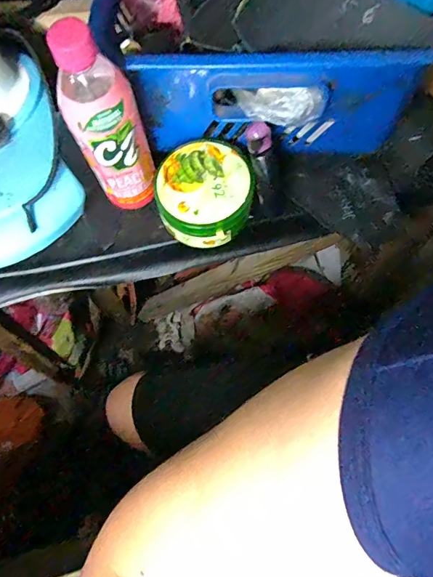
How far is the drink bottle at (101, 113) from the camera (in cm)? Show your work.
Opposite edges: (63, 17), (137, 209)
True span ≈ 18.9 cm
Span in the image = √((137 − 63)² + (209 − 17)²) = 206 px
Focal length ≈ 400 px
Distance = focal length × true span ÷ span in the image = 400 × 18.9 ÷ 206 = 36.7 cm
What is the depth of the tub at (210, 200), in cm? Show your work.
Opposite edges: (204, 139), (204, 249)
True span ≈ 11.7 cm
Span in the image = 249 − 139 = 110 px
Distance = focal length × true span ÷ span in the image = 400 × 11.7 ÷ 110 = 42.5 cm
